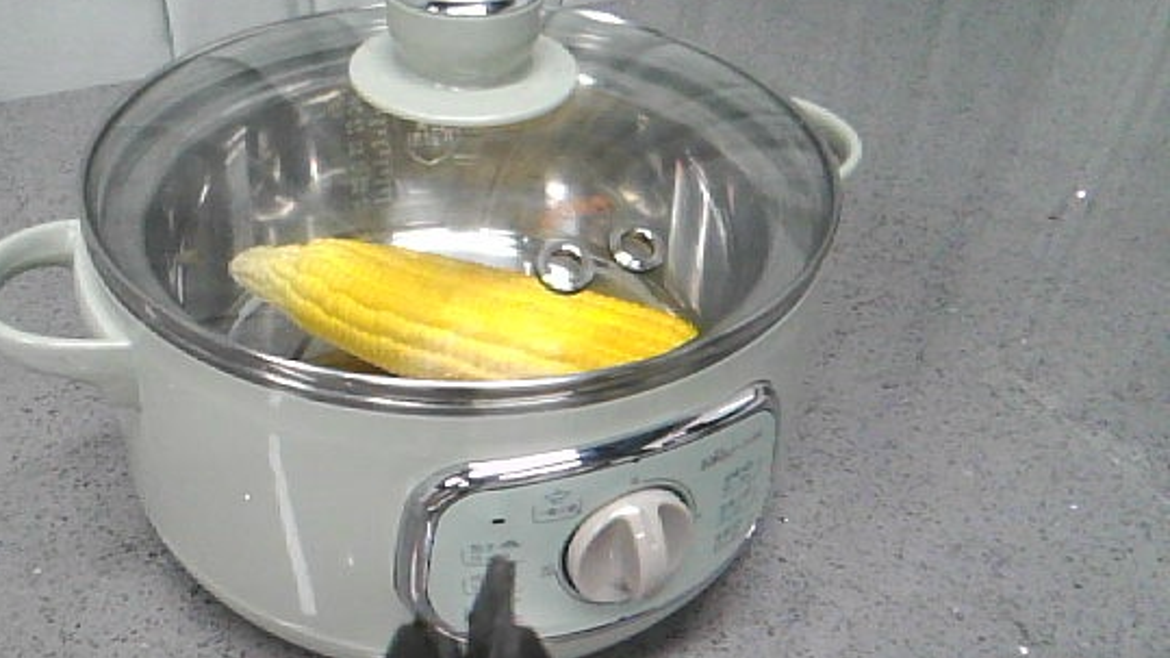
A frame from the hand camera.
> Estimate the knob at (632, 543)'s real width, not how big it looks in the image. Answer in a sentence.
The knob at (632, 543) measures 3.8 centimetres across.
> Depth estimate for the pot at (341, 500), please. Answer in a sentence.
From where the picture was taken, the pot at (341, 500) is about 28.7 centimetres away.
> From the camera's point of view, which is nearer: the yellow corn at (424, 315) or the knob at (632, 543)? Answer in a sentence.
Of the yellow corn at (424, 315) and the knob at (632, 543), the shallower in depth is the knob.
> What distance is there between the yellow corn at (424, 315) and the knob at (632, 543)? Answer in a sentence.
The direct distance between the yellow corn at (424, 315) and the knob at (632, 543) works out to 11.9 centimetres.
